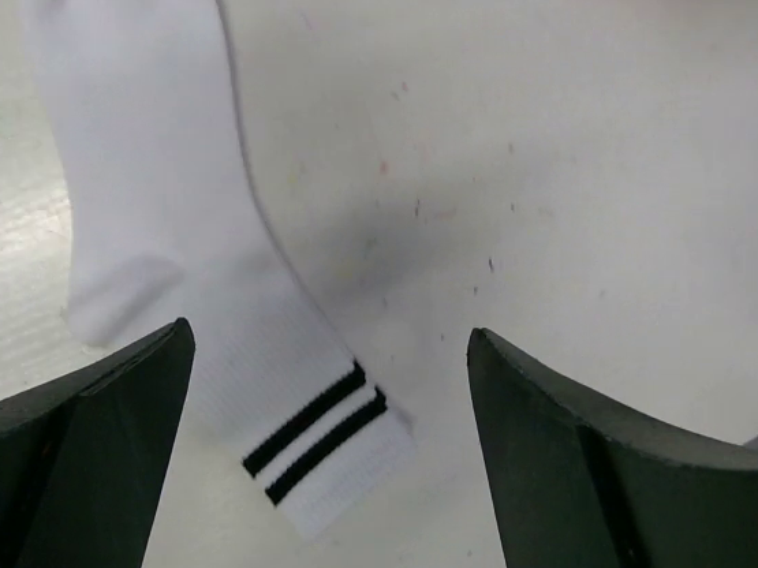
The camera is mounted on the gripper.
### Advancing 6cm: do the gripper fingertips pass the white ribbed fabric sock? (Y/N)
N

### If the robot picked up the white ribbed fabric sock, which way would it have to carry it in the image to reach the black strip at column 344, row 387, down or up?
down

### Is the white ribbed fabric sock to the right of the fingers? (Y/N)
N

